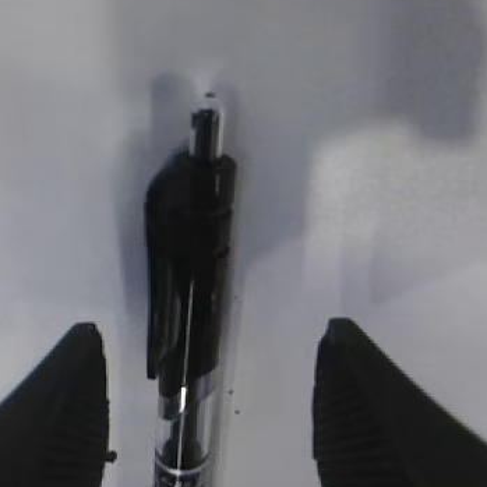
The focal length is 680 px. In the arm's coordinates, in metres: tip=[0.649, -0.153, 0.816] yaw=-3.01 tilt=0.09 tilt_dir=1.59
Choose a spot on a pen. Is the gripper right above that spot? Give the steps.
Pen: at (187, 310)
Where the gripper would land: (207, 315)
Gap right in the picture ≈ -0.004 m
Gap up in the picture ≈ 0.002 m
Picture right, in the arm's axes = (cos(yaw), sin(yaw)) = (cos(-3.01), sin(-3.01)) = (-0.991, -0.131)
Picture up, in the arm's axes = (-sin(yaw), cos(yaw)) = (0.131, -0.991)
Move = gap right × picture right + gap up × picture up = -0.004 × (-0.991, -0.131) + 0.002 × (0.131, -0.991) = (0.004, -0.001) m
New position = tip + move = (0.649, -0.153) + (0.004, -0.001) = (0.653, -0.154) m
Length of the move = √(0.004² + (-0.001)²) = 0.004 m
Lined up (within 0.02 m)? 0.004 < 0.02, so yes
